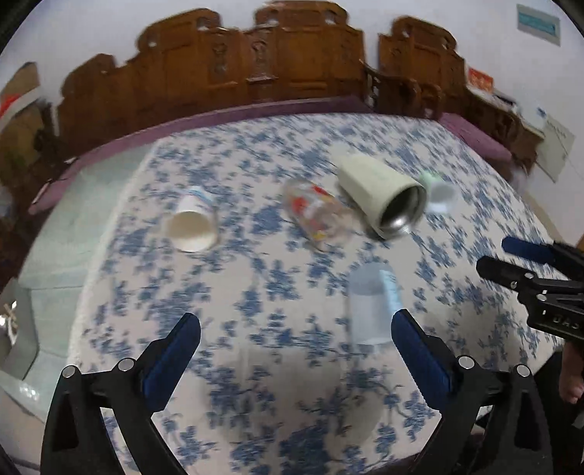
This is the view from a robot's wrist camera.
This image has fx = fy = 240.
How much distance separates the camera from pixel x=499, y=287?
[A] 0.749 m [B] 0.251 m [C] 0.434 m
[B] 0.251 m
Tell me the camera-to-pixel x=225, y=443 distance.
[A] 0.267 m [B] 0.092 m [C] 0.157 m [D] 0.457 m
[C] 0.157 m
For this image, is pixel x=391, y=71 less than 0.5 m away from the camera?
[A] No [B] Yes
[A] No
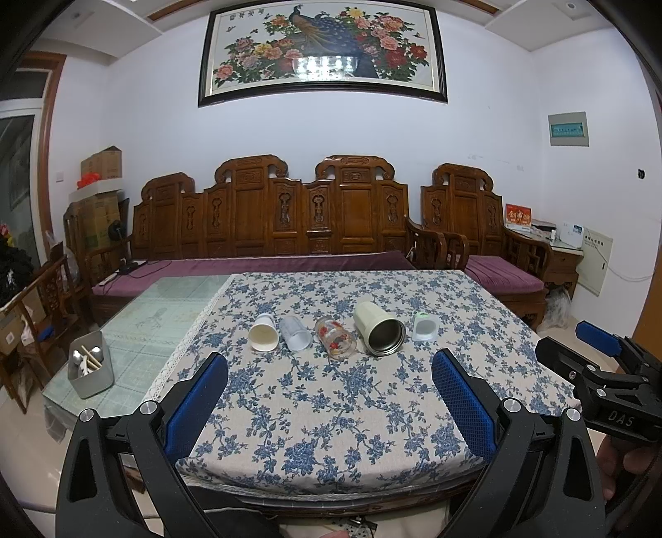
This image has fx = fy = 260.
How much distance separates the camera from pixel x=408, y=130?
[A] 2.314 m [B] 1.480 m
[B] 1.480 m
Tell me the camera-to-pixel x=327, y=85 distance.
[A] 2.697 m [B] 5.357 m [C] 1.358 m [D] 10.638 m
[C] 1.358 m
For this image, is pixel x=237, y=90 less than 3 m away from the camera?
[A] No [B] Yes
[B] Yes
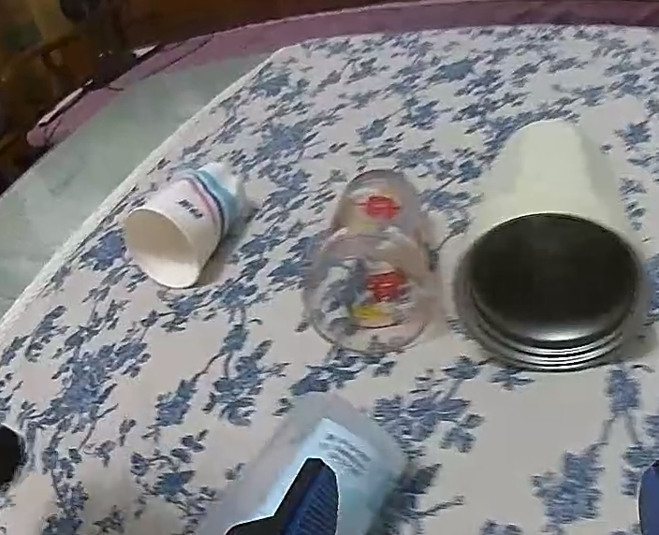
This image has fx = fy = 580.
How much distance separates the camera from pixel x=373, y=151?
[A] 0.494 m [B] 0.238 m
[A] 0.494 m
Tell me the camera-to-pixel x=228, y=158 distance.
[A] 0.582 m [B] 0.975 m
[A] 0.582 m
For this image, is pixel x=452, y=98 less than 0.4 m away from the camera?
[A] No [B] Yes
[A] No
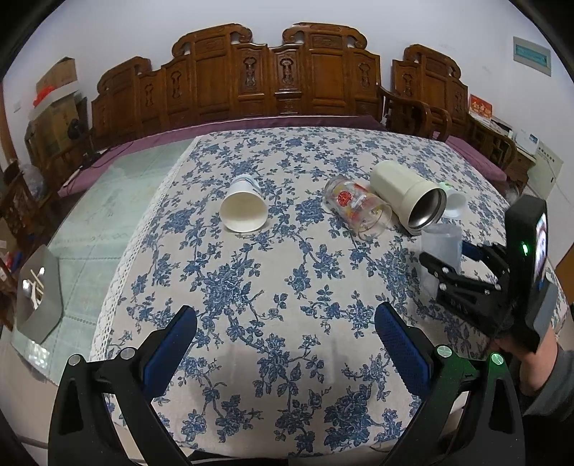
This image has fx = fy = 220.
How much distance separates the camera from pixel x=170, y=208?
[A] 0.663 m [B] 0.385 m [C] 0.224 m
[B] 0.385 m
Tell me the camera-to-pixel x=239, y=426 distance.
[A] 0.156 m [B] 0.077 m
[A] 0.156 m
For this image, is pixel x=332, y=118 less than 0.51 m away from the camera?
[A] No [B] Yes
[A] No
